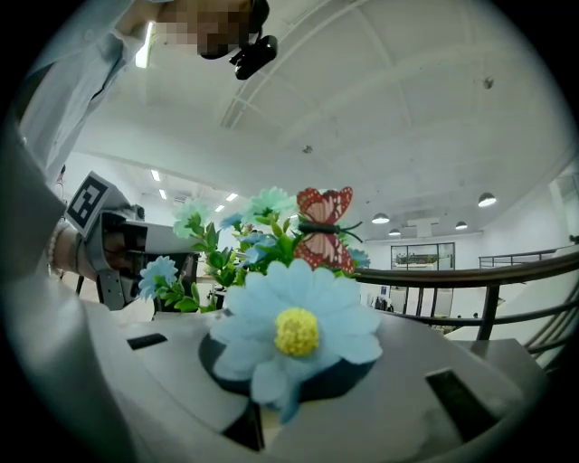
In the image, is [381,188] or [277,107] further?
[381,188]

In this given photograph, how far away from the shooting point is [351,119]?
6.957ft

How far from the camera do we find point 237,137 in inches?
94.58

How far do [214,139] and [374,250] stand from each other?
8.20m

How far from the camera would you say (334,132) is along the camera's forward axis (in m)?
2.50

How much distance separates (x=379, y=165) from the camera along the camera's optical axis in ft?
10.37

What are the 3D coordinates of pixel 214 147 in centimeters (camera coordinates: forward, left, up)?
(218.4, 145.6, 153.8)

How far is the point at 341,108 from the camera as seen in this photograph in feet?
6.29

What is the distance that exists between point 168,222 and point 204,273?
22.021 ft

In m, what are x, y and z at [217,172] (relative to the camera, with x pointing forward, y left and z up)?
(2.294, 1.392, 1.063)

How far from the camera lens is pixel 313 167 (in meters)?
3.66

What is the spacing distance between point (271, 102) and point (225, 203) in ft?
17.19

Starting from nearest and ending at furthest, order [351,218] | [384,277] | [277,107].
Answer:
[384,277] → [277,107] → [351,218]

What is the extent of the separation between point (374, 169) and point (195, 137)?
4356 millimetres

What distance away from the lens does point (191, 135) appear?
1873mm

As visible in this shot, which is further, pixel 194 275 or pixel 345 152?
pixel 345 152

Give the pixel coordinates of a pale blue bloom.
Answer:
(294,336)

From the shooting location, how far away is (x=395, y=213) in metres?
5.46
